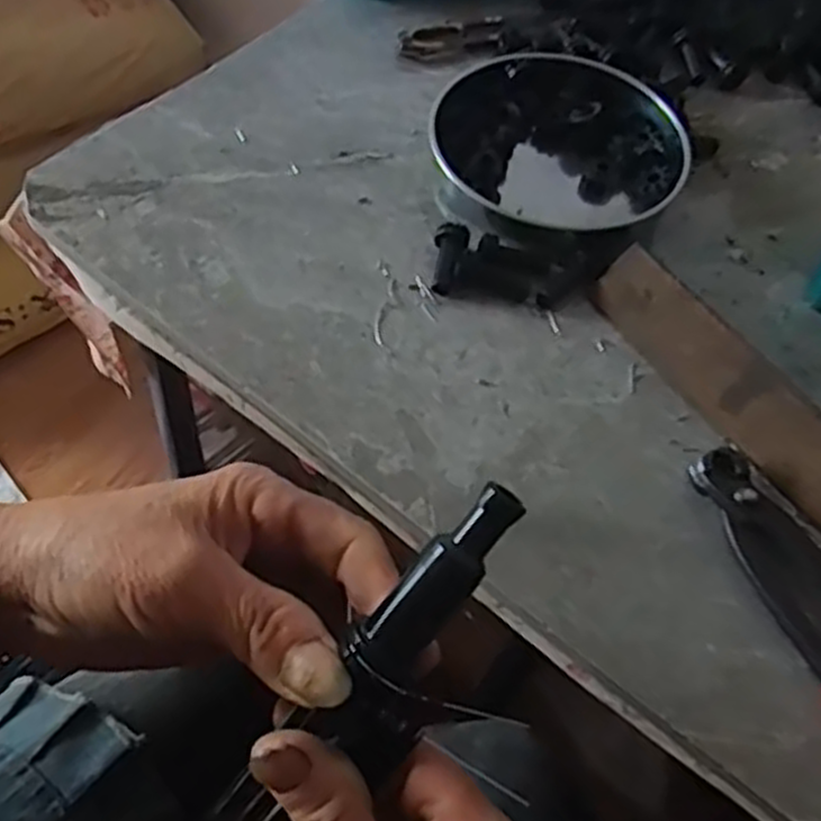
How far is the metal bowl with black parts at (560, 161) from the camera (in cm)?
48.4
